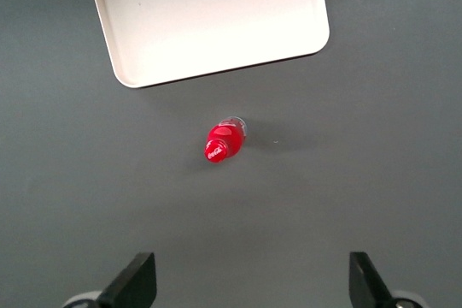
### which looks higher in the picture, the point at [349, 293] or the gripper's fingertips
The gripper's fingertips

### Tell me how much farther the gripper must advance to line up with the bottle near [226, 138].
311 mm

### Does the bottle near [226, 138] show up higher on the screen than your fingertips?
Yes

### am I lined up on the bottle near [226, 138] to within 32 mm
No

